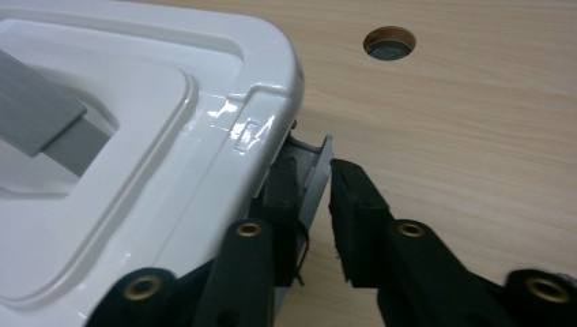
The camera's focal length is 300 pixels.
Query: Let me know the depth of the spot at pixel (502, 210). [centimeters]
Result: 19.6
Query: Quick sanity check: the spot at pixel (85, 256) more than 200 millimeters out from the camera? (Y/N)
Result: N
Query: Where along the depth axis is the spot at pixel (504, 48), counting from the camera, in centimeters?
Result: 26.1
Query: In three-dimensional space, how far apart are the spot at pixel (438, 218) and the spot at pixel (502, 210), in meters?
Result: 0.041
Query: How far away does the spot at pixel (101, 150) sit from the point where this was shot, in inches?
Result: 3.8
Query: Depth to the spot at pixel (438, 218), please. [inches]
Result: 7.9
